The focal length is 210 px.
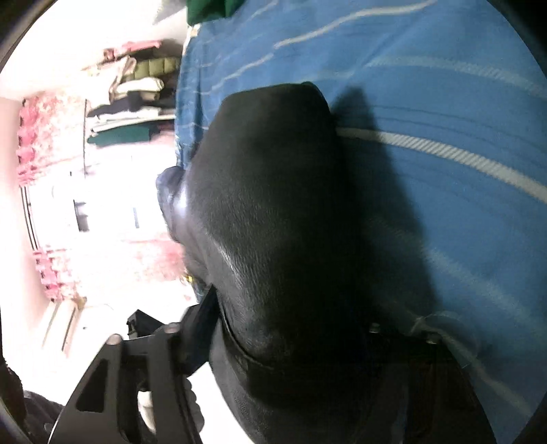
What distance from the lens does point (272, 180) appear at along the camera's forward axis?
0.078 m

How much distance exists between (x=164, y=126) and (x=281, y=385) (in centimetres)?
169.3

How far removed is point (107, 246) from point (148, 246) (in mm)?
603

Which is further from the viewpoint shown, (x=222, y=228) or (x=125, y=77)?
(x=125, y=77)

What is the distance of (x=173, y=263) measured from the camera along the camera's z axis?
2.260 metres

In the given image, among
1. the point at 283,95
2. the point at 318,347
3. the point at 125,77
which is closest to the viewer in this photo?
the point at 318,347

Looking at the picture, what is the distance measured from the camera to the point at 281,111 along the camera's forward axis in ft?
0.284

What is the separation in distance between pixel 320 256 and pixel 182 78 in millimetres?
799

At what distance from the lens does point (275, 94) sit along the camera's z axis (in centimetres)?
8.8

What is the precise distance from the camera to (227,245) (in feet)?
0.256

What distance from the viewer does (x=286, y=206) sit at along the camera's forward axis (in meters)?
0.075

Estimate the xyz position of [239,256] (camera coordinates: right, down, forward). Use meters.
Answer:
(-0.011, 0.009, 0.075)

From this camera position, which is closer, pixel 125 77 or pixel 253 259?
pixel 253 259

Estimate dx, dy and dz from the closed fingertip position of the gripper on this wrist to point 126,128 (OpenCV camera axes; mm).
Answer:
(-1067, -798, 1045)

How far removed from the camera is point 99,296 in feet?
6.668

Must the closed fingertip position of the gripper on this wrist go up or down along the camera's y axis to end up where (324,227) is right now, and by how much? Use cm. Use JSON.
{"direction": "up", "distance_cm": 3.8}

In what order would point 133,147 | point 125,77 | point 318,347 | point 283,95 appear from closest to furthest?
point 318,347, point 283,95, point 125,77, point 133,147

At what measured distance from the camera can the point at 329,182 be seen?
0.081 m

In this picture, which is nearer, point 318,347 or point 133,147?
point 318,347

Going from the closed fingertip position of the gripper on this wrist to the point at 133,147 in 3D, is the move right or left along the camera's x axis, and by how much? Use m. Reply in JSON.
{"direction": "left", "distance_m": 1.056}

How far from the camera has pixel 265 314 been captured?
6.6 centimetres

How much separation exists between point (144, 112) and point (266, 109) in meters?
1.551

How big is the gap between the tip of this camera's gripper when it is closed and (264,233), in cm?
6.6

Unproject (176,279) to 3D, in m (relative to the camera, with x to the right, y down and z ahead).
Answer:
(-1.152, 0.606, 2.394)

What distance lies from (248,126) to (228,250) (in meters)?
0.056

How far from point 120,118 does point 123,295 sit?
6.906ft

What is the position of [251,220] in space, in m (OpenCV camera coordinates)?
(-0.007, -0.004, 0.077)
